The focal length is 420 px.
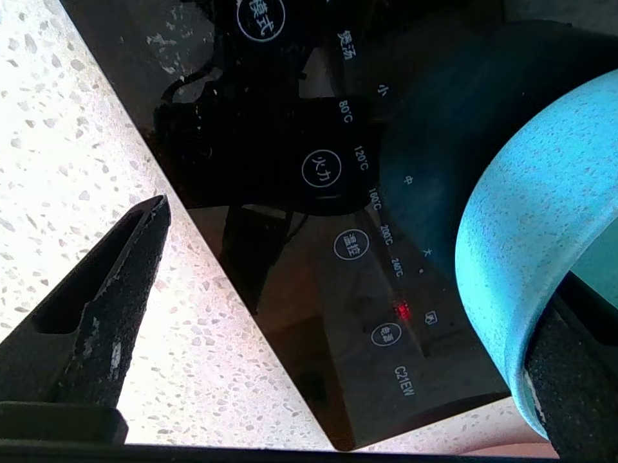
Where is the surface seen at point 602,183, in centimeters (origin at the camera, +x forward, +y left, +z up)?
(9.1, -6.1, 1.0)

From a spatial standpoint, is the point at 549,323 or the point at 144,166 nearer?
the point at 549,323

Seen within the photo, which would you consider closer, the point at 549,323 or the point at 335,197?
the point at 549,323

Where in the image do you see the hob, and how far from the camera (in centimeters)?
[272,161], 12.6 centimeters

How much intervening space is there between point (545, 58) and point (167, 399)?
0.610 feet

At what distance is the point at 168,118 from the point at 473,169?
95mm

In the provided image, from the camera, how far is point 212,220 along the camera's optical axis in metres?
0.133

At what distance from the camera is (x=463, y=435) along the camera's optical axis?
0.221 m

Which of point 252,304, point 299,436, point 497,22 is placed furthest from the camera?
point 299,436

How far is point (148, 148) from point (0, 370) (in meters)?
0.074

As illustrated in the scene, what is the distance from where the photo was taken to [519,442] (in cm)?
23.3

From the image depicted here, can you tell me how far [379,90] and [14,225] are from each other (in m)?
0.119

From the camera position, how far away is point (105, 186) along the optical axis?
0.126 m

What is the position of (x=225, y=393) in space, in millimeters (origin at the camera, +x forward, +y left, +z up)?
(181, 36, -71)

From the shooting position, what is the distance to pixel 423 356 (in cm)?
17.9

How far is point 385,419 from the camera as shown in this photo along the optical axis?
198 millimetres

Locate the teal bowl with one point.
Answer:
(567, 193)

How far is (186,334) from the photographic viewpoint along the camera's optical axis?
6.33 inches

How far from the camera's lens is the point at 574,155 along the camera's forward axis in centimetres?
10.1
